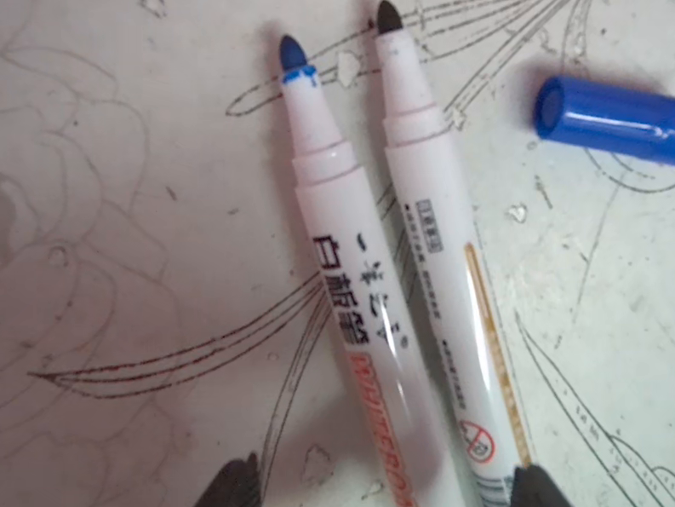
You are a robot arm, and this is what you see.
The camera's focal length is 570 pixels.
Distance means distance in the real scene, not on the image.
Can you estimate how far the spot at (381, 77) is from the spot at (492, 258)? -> 4.3 cm
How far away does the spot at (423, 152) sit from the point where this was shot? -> 10.3 cm
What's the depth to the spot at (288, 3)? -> 10.5 cm
